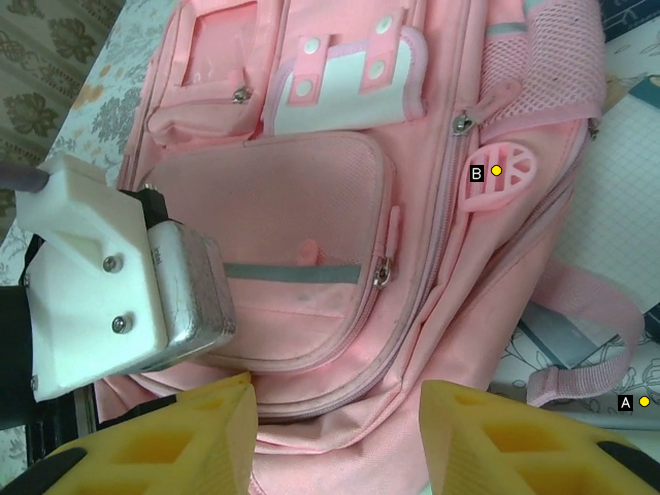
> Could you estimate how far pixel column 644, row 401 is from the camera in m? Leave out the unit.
0.190
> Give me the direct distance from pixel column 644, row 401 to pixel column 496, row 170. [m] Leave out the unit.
0.131
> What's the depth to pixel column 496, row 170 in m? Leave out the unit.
0.194
